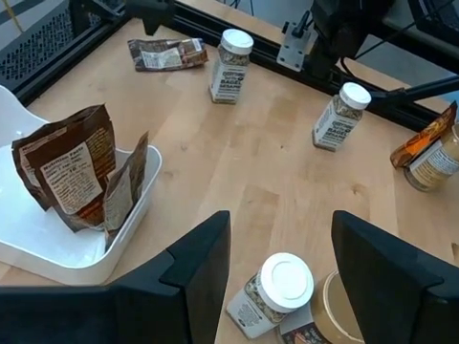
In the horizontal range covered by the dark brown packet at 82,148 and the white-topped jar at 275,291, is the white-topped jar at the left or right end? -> Right
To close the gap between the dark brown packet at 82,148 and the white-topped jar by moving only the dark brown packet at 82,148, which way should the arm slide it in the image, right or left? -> Right
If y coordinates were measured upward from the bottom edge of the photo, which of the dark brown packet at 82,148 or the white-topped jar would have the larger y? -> The dark brown packet
